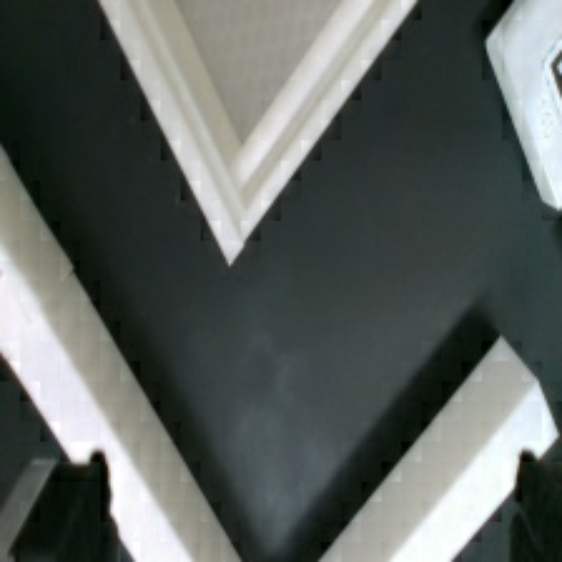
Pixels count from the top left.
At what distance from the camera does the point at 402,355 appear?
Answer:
around 20.3 cm
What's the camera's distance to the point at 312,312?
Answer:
around 19.7 cm
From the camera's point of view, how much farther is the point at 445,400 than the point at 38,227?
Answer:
around 3.2 cm
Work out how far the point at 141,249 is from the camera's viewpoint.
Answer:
around 18.9 cm
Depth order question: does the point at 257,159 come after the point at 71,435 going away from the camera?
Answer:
no
